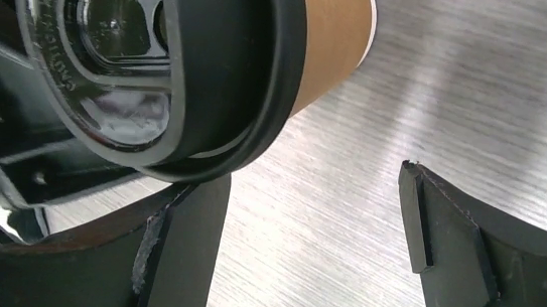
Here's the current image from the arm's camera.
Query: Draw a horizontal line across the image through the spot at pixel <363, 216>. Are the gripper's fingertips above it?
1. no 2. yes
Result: 2
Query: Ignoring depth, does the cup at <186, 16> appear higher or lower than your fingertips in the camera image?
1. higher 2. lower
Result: 1
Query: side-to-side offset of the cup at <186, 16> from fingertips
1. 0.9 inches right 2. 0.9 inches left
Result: 2
